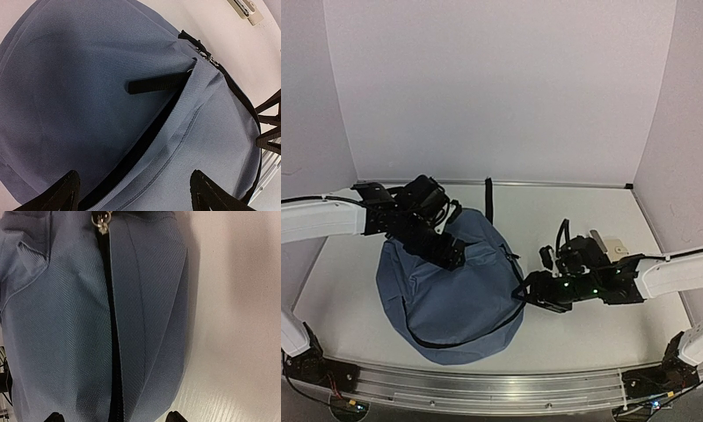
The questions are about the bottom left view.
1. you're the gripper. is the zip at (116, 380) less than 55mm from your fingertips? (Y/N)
Y
